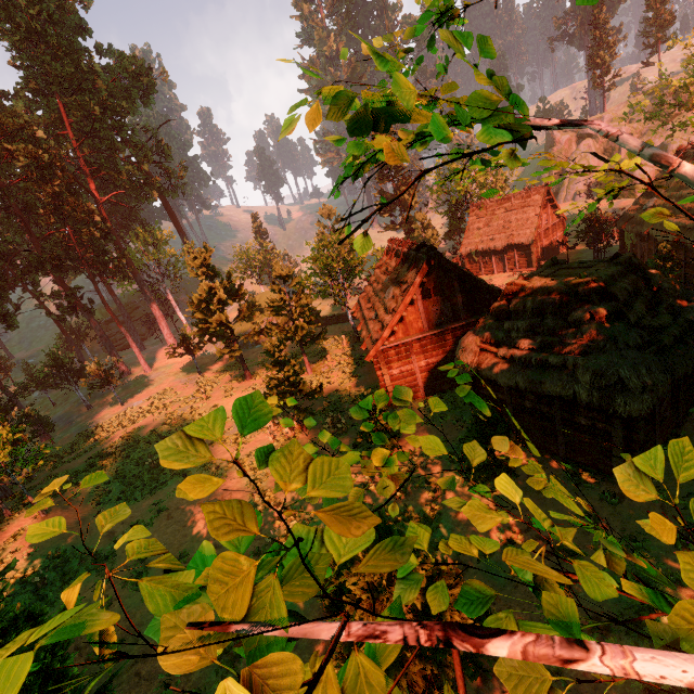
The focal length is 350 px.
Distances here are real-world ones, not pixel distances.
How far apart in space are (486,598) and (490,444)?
37.7 feet

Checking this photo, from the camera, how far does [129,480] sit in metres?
21.2

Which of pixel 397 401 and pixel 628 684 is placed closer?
pixel 397 401

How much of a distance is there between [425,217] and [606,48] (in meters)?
46.9

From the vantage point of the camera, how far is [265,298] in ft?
148

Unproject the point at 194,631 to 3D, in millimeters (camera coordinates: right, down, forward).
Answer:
(-550, 1028, 1253)

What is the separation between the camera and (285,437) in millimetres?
21000

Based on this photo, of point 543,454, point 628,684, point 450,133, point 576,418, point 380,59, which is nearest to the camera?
point 380,59

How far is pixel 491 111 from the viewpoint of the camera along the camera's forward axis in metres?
3.12

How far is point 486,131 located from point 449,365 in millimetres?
3278

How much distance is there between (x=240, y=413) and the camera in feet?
5.95

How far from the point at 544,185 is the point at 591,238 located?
734 centimetres

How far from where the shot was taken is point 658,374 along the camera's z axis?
393 inches

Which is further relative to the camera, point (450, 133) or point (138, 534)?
point (450, 133)

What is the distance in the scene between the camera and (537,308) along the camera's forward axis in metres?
12.6

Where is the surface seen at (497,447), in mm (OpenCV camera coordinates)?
(1910, 1276, 4414)

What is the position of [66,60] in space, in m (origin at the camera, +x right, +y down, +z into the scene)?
(-31.05, -31.77, 38.44)

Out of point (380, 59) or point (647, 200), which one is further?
point (647, 200)

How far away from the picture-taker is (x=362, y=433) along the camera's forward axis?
16.0 metres

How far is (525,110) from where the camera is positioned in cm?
365

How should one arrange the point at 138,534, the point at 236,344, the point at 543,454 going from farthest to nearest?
the point at 236,344, the point at 543,454, the point at 138,534

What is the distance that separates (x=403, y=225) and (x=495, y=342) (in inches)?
1749

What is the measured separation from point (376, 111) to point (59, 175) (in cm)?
4676
